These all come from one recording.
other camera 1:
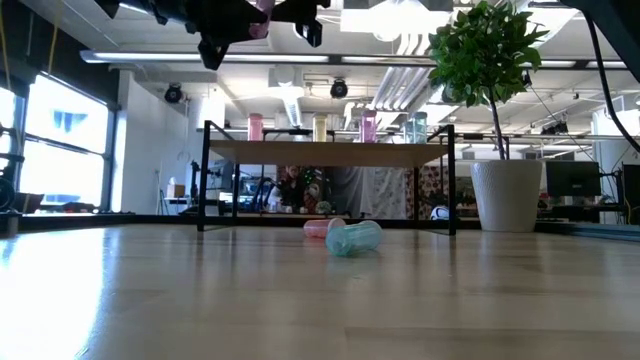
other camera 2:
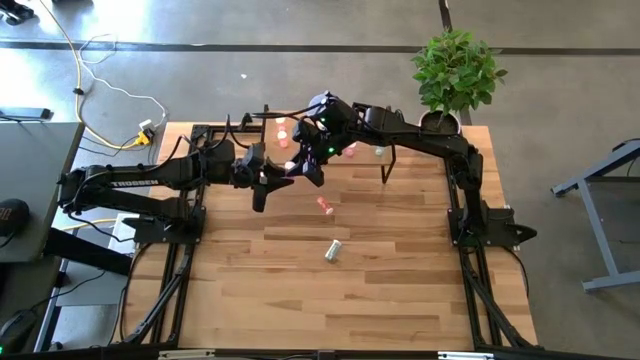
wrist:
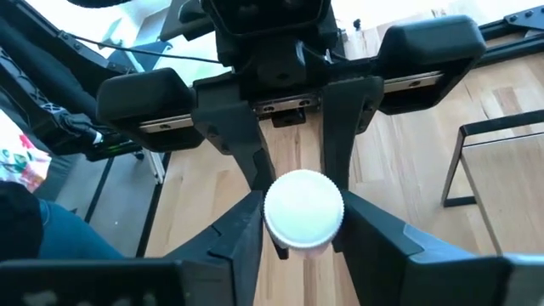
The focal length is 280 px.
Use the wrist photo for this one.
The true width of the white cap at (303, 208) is 2.6 centimetres.
